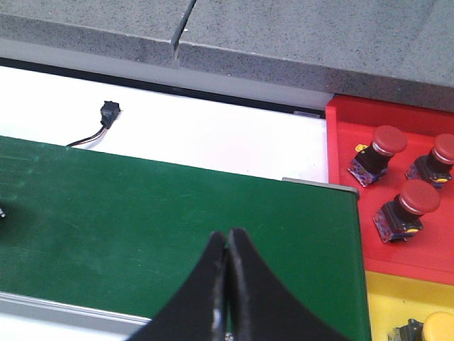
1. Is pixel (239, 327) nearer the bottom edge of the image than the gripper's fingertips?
Yes.
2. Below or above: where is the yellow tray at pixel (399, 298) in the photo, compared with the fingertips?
Below.
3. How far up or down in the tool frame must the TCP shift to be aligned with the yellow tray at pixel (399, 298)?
Down: 183 mm.
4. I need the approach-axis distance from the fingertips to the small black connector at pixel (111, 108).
374 mm.
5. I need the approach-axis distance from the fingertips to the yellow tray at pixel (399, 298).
189 mm.
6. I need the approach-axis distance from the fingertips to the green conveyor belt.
167 mm.
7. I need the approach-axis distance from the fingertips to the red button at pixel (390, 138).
276 mm.
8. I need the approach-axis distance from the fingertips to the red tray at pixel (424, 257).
229 mm.
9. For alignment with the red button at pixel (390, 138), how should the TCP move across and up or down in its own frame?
Right: 177 mm, then down: 41 mm.
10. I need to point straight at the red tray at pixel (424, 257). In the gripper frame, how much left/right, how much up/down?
Right: 214 mm, then down: 163 mm.
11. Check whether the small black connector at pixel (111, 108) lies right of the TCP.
No.
